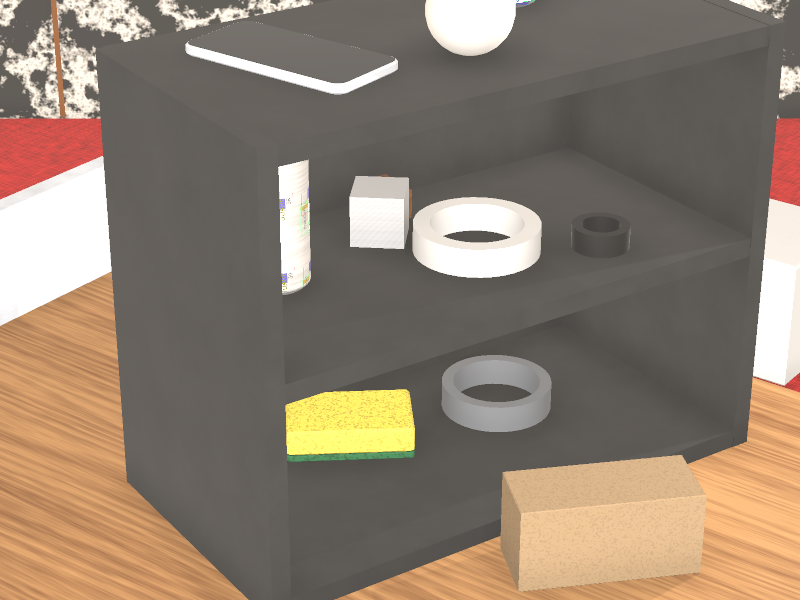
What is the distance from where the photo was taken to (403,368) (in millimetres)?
1740

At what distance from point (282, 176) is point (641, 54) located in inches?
11.09

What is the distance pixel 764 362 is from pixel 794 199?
0.75m

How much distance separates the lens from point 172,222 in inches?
55.32

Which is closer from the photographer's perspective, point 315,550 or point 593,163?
point 315,550

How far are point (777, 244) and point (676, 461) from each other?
1.62 metres

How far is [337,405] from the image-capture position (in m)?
1.64

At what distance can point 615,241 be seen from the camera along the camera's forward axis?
1.54m

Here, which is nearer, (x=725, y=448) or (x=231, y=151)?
(x=231, y=151)

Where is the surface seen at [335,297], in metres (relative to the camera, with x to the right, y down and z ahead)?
(-0.049, -0.002, 1.478)

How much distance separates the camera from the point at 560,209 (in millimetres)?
1628

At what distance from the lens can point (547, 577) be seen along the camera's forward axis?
4.817 feet

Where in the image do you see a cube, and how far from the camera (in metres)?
(379, 212), 1.544 metres

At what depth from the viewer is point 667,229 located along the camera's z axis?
1.59m

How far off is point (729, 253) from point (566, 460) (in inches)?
8.63

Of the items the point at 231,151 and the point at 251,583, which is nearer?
the point at 231,151

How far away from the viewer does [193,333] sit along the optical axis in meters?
1.42

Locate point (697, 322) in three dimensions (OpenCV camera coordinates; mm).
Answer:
(256, 19, 1661)
